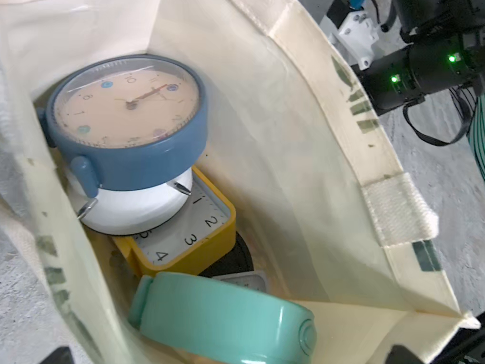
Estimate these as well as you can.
**the 3d offset from hand to the blue-rimmed alarm clock at pixel (123, 119) in hand frame**
Left by 3.1 in, up by 0.6 in, forward by 6.6 in

**The yellow square clock at pixel (196, 236) — how far ahead of the fingertips along the approach axis?**
7.0 in

**Does reaching the yellow square clock at pixel (196, 236) mean moving the hand left or right?**
Left

